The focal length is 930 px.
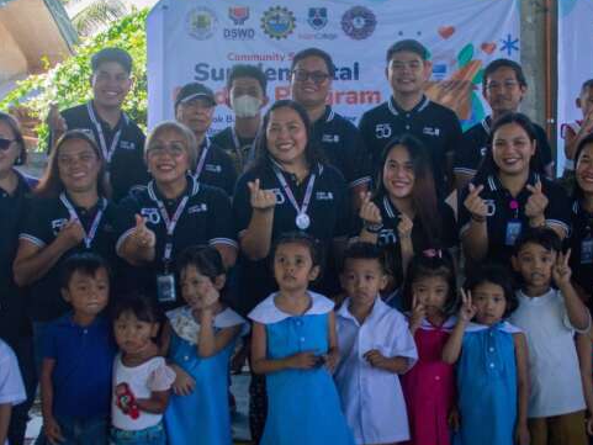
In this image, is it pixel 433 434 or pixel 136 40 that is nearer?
pixel 433 434

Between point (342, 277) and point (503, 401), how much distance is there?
2.73 feet

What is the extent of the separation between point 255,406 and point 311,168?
106 cm

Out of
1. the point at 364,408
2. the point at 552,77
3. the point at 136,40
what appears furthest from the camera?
the point at 136,40

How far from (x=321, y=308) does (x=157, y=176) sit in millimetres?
900

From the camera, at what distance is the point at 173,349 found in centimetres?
381

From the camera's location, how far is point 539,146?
14.1 feet

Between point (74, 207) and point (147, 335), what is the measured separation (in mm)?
693

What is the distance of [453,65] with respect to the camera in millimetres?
6528

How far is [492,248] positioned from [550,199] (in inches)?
12.9

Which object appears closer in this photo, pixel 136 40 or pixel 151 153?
pixel 151 153

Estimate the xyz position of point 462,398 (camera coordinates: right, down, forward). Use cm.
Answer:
(68, 72, 377)

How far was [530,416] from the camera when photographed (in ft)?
12.5

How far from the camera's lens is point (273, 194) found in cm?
394

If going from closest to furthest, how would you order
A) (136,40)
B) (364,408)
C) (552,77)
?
(364,408) → (552,77) → (136,40)

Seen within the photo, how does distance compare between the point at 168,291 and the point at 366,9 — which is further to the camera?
the point at 366,9

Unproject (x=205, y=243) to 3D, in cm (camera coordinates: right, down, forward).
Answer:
(-37, 9, 392)

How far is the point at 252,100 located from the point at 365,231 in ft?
4.79

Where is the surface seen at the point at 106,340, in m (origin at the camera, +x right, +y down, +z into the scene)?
(-0.75, 0.47, 3.81)

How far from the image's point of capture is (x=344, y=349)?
150 inches

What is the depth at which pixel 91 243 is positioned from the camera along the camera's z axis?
3.99 meters

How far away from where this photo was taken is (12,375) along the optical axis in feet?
12.2

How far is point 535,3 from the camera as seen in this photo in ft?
21.3
